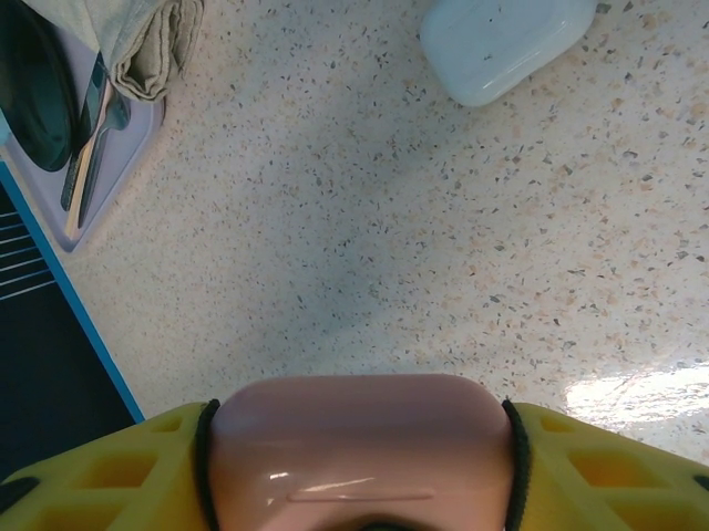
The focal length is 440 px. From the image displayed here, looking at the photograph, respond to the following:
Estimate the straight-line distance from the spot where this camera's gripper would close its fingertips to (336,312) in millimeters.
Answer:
189

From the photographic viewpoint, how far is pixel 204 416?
0.276 ft

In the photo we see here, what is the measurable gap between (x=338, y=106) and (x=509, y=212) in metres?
0.10

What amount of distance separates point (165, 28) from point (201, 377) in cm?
30.7

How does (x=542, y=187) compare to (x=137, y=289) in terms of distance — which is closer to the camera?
(x=542, y=187)

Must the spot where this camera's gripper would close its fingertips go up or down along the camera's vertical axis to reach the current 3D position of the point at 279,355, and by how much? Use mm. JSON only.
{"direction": "down", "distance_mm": 31}

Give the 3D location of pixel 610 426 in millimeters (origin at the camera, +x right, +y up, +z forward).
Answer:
(118, -72, 198)

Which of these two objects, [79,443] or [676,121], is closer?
[676,121]

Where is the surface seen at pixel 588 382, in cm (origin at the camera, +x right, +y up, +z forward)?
(10.7, -5.2, 19.7)

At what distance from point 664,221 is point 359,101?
14.4 cm

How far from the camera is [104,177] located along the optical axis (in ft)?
1.30

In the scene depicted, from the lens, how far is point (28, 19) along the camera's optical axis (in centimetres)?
35.4

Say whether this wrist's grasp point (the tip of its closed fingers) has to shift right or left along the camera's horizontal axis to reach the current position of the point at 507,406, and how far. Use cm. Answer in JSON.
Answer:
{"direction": "right", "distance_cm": 2.9}

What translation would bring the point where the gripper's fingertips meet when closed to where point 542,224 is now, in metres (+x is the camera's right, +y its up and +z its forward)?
(0.079, 0.054, 0.093)

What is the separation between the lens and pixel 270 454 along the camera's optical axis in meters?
0.07

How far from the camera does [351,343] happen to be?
28.2 cm

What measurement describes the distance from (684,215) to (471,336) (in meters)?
0.11

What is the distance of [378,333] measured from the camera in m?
0.27

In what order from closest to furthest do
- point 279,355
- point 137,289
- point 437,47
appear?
point 437,47 < point 279,355 < point 137,289

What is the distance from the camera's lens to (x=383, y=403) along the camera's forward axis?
0.256 ft

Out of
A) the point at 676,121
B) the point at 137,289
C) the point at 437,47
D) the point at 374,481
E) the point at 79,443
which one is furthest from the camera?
the point at 79,443

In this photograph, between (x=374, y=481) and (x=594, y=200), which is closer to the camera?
(x=374, y=481)

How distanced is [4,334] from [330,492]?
66.5cm

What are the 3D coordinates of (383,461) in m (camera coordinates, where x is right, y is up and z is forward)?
(0.005, -0.031, 0.071)

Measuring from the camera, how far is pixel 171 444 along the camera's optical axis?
0.240 feet

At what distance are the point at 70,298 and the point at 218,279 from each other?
38.7 centimetres

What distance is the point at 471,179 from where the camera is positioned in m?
0.20
